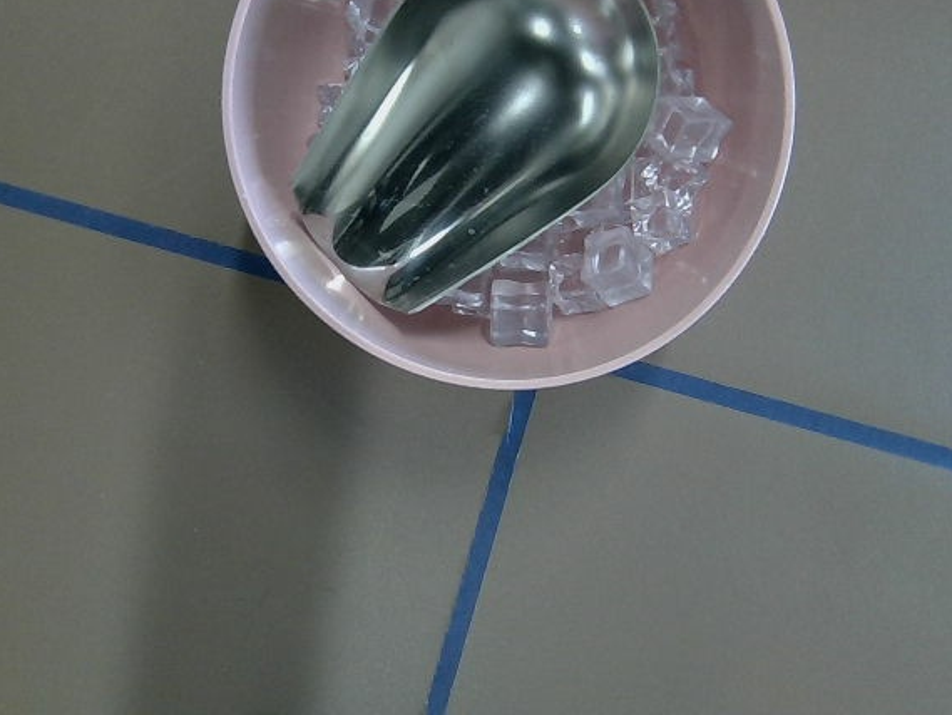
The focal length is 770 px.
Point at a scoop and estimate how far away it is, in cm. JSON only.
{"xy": [502, 94], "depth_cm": 28.7}
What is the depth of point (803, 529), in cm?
37.2
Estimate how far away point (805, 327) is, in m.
0.37
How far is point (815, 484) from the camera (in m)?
0.37
